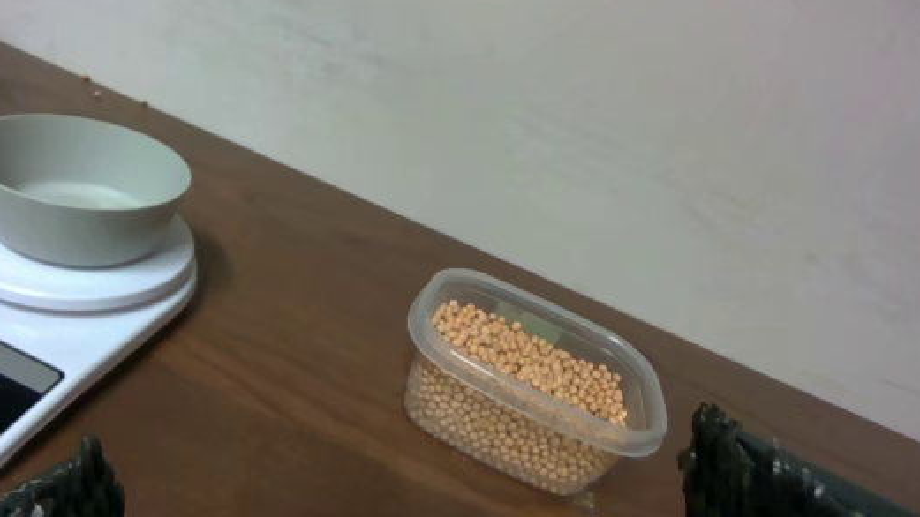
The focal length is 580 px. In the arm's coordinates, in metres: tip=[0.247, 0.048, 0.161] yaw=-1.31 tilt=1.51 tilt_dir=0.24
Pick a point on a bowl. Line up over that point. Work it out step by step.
Bowl: pixel (80, 184)
Spot straight below the gripper: below the picture
Gap right in the picture ≈ -0.179 m
Gap up in the picture ≈ 0.293 m
Picture right, in the arm's axes = (cos(yaw), sin(yaw)) = (cos(-1.31), sin(-1.31)) = (0.258, -0.966)
Picture up, in the arm's axes = (-sin(yaw), cos(yaw)) = (0.966, 0.258)
Move = gap right × picture right + gap up × picture up = -0.179 × (0.258, -0.966) + 0.293 × (0.966, 0.258) = (0.237, 0.249) m
Target = tip + move = (0.247, 0.048) + (0.237, 0.249) = (0.484, 0.297) m
Length of the move = √(0.237² + 0.249²) = 0.344 m
Lined up before the move (within 0.02 m)? 0.344 ≥ 0.02, so no
